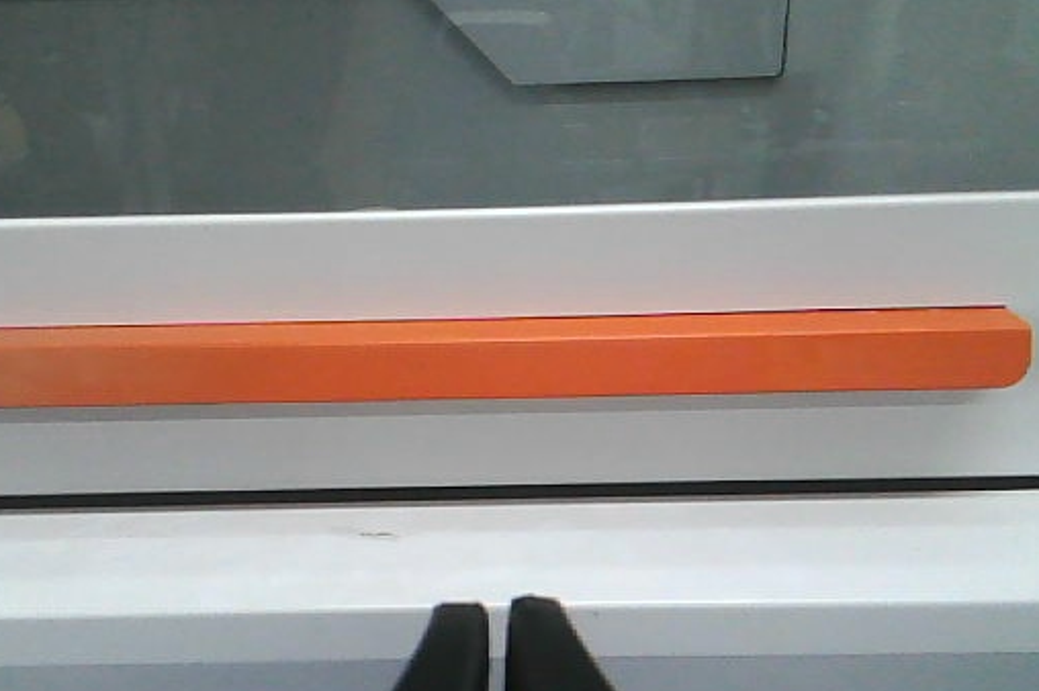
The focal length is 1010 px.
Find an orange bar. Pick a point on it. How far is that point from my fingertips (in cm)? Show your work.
Where the fingertips would meet: at (502, 676), depth ~ 12.0 cm
Orange bar: at (978, 344), depth ~ 33.4 cm
Ahead = object depth - fingertip depth = 33.4 - 12.0 = 21.4 cm
Right of the fingertips ~ 15.6 cm
Down from the fingertips ~ -5.7 cm
Straight-line distance = sqrt(ahead**2 + right**2 + down**2) = sqrt(21.4**2 + 15.6**2 + (-5.7)**2) = 27.1 cm
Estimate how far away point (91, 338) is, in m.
0.342
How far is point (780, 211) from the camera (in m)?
0.338
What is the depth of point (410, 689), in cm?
9.5
